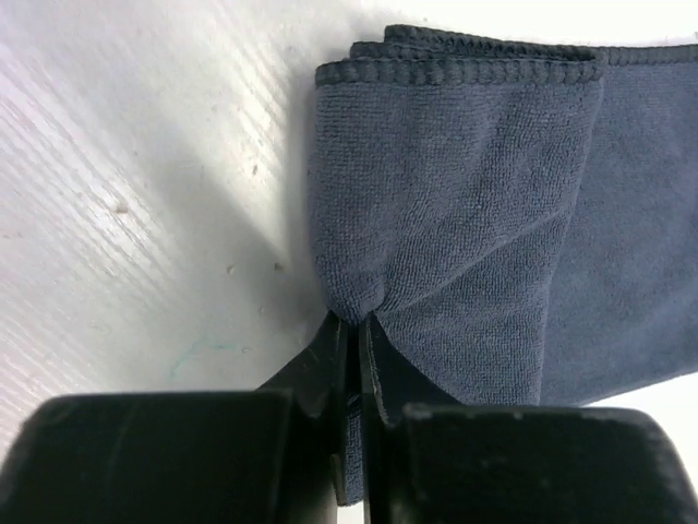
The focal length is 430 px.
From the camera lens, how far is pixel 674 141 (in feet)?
0.556

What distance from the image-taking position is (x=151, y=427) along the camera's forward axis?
3.2cm

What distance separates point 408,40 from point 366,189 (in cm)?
4.8

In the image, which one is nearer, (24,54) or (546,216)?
(24,54)

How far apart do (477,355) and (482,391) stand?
0.016 metres

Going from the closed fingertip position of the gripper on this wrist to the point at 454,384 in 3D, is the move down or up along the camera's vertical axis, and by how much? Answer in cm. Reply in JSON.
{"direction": "down", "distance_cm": 2.4}

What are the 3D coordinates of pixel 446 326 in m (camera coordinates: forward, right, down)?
(0.148, 0.031, 0.020)

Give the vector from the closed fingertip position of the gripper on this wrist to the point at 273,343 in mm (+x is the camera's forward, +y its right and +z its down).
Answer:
(4, -29, 9)

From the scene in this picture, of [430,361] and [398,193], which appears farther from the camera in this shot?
[430,361]

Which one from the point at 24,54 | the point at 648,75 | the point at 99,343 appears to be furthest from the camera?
the point at 648,75

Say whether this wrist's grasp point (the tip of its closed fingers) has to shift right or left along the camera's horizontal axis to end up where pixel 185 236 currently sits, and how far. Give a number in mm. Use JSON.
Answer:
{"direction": "left", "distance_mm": 52}

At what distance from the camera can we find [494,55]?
0.432 feet

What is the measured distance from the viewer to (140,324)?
5.37 inches

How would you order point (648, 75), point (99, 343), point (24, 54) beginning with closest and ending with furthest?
point (24, 54)
point (99, 343)
point (648, 75)

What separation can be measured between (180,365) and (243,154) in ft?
0.242

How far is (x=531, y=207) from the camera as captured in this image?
0.453 feet

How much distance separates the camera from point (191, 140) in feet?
0.407

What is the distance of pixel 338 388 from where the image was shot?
0.083m

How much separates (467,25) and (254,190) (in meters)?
0.088

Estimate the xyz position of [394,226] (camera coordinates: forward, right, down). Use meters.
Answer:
(0.126, 0.011, -0.012)

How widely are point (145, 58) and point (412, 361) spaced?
122mm

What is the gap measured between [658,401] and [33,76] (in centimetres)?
31.6

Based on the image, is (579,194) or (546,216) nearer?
(546,216)

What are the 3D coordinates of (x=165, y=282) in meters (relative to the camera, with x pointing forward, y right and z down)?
(0.135, -0.061, 0.004)

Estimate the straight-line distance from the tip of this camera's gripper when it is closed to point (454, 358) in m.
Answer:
0.039

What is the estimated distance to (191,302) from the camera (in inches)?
5.48

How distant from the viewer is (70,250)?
0.123 metres
